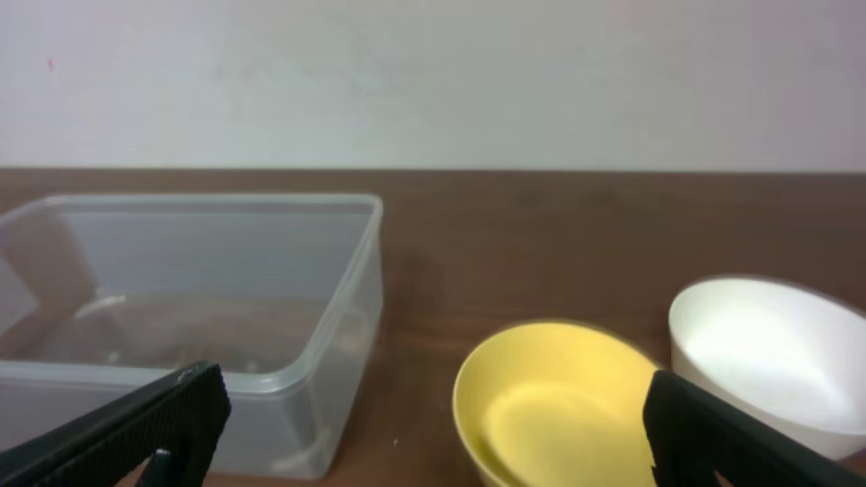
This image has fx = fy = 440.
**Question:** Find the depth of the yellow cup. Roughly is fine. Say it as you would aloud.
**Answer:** Two hundred eighty-nine millimetres

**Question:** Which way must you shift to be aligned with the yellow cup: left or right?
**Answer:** Right

